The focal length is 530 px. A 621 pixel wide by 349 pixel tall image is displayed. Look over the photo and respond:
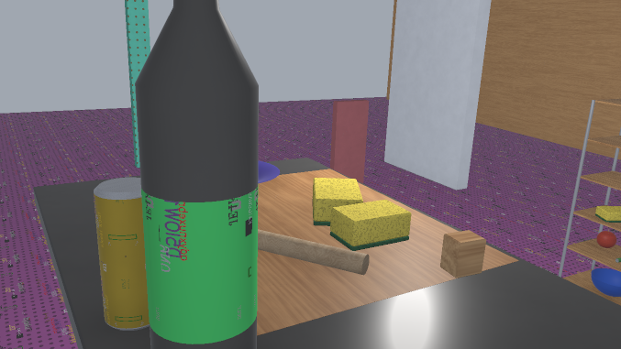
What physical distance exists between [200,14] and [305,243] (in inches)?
13.29

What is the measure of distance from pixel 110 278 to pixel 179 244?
0.129 m

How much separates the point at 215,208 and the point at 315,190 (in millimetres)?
410

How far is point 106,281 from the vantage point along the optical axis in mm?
482

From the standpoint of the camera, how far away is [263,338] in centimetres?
48.9

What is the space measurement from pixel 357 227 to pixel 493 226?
1943 mm

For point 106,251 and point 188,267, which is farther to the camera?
point 106,251

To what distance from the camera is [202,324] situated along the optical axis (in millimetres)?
406

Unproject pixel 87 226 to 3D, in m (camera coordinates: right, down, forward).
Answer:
(-0.299, 0.070, 0.730)

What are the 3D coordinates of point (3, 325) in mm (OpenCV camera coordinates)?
(-878, 434, 1561)

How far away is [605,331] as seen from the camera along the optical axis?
1.691ft

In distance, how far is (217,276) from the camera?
399mm

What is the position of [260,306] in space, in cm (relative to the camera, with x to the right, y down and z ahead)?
(-5.0, 13.4, 54.3)

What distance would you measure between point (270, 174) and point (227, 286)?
1.820 ft

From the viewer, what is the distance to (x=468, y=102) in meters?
2.818

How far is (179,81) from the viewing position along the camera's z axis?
0.358m

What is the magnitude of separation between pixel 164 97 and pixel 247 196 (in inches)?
3.66

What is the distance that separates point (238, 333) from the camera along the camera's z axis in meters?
0.424

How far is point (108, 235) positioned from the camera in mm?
466
